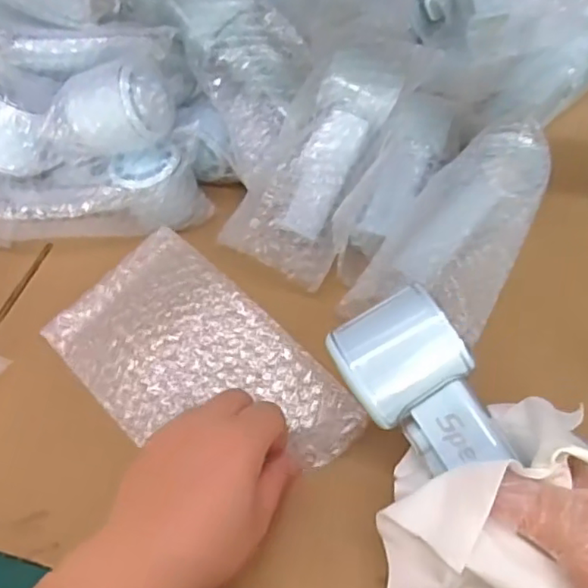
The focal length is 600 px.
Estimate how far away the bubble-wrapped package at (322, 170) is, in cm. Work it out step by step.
Edges: (382, 51), (268, 265)
Real size ≈ 17.9 cm
Size in the image = √((382 - 268)² + (265 - 51)²) = 242 px
Depth = focal length × real size / size in the image = 600 × 17.9 / 242 = 44.4 cm
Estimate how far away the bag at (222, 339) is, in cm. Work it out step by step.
Edges: (115, 265), (325, 465)
Real size ≈ 19.2 cm
Size in the image = √((325 - 115)² + (465 - 265)²) = 290 px
Depth = focal length × real size / size in the image = 600 × 19.2 / 290 = 39.7 cm
